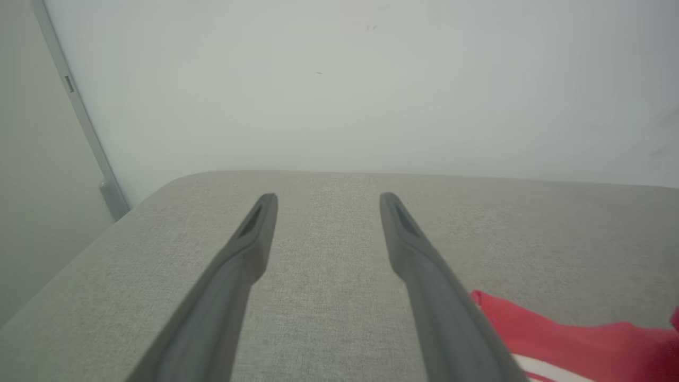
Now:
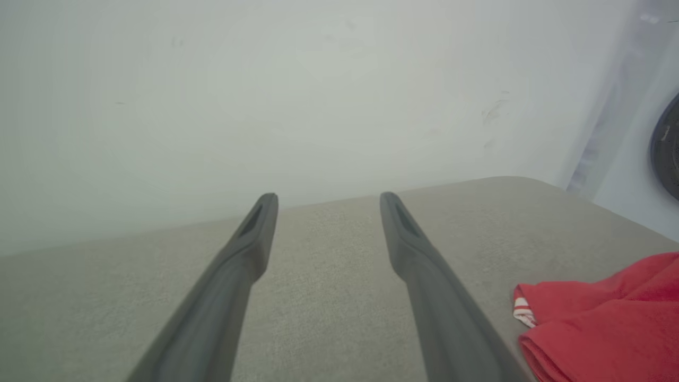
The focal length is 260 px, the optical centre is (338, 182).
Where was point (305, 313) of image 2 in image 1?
[472, 244]
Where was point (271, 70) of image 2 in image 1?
[442, 50]
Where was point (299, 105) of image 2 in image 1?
[459, 84]
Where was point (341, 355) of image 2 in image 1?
[506, 276]
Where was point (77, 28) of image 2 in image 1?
[304, 13]
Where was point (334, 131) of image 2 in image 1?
[487, 111]
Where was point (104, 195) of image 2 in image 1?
[294, 141]
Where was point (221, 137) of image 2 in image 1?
[386, 106]
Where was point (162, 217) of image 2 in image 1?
[328, 165]
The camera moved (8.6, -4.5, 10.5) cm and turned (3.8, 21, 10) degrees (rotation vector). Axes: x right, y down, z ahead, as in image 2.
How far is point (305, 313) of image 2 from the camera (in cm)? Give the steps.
In image 1: (472, 244)
Lens distortion: small
Corrected for the turn = (472, 244) rotated by (-3.8, -21, -10) degrees = (377, 240)
Shift in y = 240 − 313 = -73 px
Pixels from centre = 240 − 182 = 58 px
Depth = (focal length × move down − pixels from centre × move ahead) / shift = (260 × (-4.5) − 58 × 10.5) / (-73) = (-1170 − 609) / (-73) = -1779 / (-73) = 24.4 cm
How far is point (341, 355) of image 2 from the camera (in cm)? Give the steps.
In image 1: (506, 276)
Lens distortion: small
Corrected for the turn = (506, 276) rotated by (-3.8, -21, -10) degrees = (408, 261)
Shift in y = 261 − 355 = -94 px
Pixels from centre = 261 − 182 = 79 px
Depth = (focal length × move down − pixels from centre × move ahead) / shift = (260 × (-4.5) − 79 × 10.5) / (-94) = (-1170 − 829.5) / (-94) = -1999.5 / (-94) = 21.3 cm
